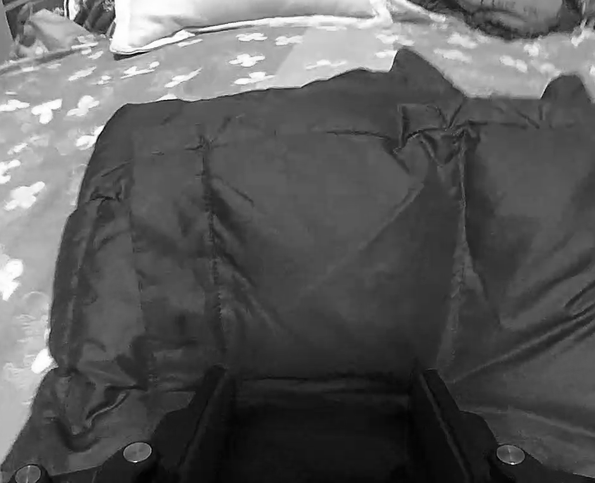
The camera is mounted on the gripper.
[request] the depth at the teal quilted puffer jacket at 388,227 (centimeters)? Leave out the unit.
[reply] 11.7
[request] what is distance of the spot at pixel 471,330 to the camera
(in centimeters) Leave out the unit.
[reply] 10.9
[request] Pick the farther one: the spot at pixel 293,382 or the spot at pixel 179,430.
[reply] spot at pixel 293,382
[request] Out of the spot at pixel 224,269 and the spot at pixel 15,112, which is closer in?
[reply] spot at pixel 224,269
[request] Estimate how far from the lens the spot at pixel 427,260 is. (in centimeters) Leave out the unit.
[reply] 11.4
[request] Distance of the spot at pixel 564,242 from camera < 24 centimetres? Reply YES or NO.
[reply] YES
